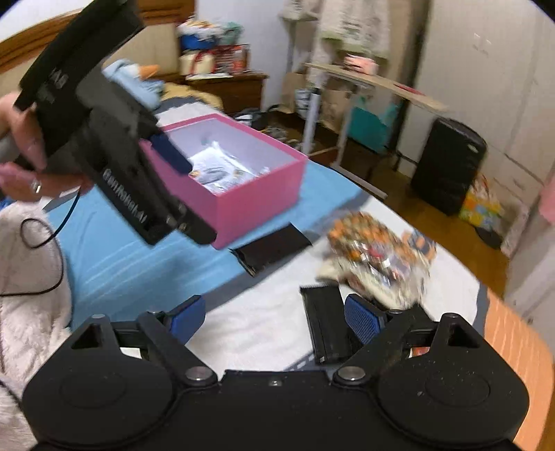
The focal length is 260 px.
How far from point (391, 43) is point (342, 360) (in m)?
1.845

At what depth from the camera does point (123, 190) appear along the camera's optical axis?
12.2cm

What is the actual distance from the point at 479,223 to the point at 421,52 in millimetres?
1134

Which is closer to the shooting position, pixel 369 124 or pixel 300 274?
pixel 300 274

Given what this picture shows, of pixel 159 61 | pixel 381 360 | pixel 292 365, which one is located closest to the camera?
pixel 381 360

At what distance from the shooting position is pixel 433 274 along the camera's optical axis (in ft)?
1.328

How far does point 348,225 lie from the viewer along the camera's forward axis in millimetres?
382

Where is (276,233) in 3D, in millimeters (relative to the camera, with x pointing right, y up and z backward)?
(5, 16, -435)

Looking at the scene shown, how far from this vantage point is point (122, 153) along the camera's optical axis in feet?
0.394

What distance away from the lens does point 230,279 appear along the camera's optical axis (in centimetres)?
37.2

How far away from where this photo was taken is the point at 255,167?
543 mm

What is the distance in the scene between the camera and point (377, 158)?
55.63 inches

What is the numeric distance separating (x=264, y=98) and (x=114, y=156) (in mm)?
1974

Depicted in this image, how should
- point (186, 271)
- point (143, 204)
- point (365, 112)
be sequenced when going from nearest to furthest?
1. point (143, 204)
2. point (186, 271)
3. point (365, 112)

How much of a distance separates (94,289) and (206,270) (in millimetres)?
188

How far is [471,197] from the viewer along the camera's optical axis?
3.994ft

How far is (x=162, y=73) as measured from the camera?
105.4cm

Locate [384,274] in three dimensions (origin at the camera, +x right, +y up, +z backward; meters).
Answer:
(0.156, -0.046, -0.338)

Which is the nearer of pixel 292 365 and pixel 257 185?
pixel 292 365

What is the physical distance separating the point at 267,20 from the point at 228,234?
5.856 feet

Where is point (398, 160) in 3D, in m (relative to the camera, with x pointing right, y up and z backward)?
(0.864, 0.568, -1.573)

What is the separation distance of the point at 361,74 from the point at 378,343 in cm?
111.4

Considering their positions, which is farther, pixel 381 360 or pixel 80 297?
pixel 80 297
